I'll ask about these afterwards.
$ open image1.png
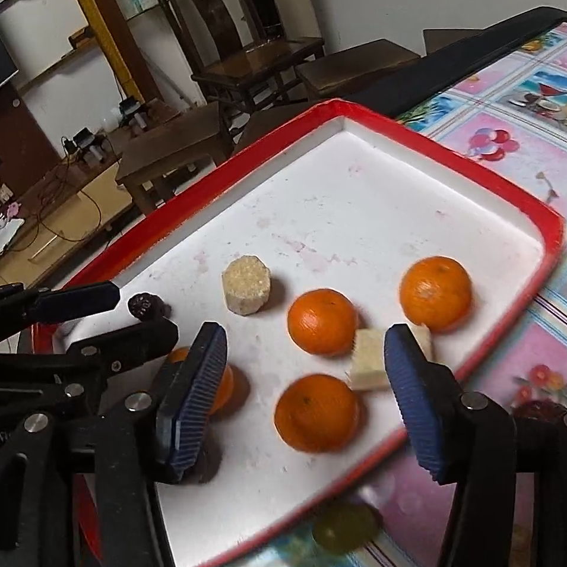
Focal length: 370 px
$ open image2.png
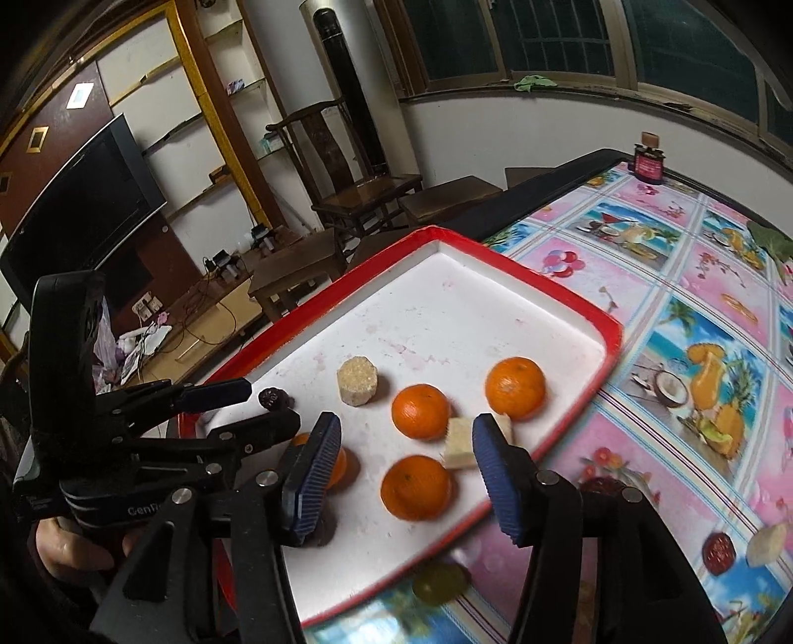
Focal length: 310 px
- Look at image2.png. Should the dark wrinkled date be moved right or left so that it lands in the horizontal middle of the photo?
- Right.
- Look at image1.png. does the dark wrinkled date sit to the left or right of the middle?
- Left.
